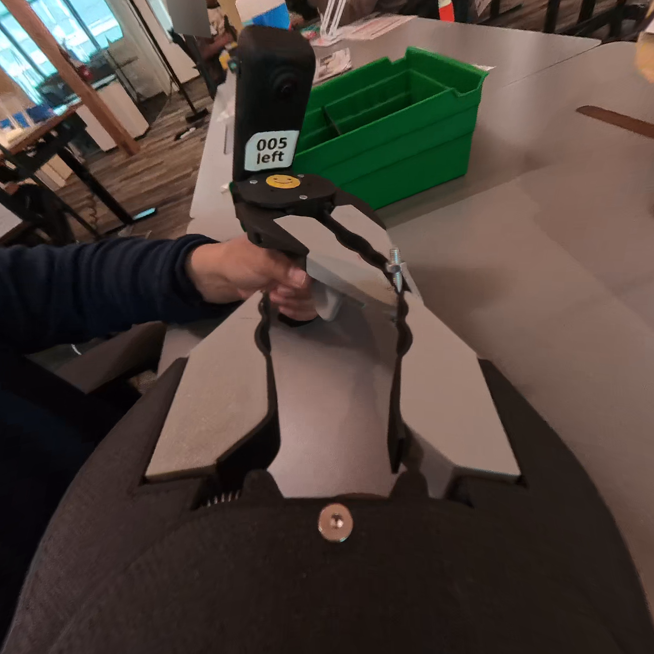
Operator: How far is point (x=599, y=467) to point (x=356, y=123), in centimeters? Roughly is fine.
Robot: 51 centimeters
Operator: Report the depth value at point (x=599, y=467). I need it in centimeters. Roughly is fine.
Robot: 16 centimeters
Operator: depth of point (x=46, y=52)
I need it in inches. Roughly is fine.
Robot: 133 inches
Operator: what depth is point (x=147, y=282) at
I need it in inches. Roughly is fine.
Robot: 13 inches
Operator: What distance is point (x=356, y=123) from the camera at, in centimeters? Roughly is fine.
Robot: 46 centimeters
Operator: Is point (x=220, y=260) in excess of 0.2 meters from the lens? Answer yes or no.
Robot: yes
